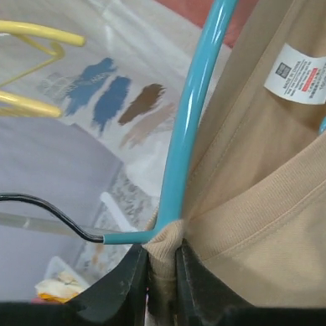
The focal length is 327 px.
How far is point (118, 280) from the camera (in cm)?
9.3
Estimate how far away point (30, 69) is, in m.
0.506
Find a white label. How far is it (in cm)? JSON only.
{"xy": [301, 72], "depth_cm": 19.5}
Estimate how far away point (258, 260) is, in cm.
15.8
